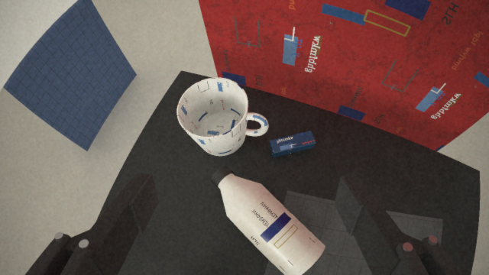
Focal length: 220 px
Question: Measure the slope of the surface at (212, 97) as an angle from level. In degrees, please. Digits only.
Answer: 84

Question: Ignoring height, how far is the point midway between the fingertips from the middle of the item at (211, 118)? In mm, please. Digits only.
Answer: 145

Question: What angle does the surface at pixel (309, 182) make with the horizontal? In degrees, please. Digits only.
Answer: 0

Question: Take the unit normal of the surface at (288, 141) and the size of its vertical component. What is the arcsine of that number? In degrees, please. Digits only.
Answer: 90

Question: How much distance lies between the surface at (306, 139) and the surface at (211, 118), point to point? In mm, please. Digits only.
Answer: 156

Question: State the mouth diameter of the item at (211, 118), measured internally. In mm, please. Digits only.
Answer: 91

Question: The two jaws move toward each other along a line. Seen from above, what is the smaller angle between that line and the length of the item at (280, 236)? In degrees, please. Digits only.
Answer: 47

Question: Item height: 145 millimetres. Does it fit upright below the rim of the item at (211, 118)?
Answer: No

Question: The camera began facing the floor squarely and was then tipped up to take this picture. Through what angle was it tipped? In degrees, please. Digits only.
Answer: 26

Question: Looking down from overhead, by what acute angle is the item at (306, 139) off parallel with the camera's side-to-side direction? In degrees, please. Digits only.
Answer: 12

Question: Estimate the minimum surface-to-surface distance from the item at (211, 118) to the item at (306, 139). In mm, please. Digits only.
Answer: 13

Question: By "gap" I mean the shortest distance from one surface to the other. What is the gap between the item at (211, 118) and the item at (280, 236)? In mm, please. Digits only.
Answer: 25

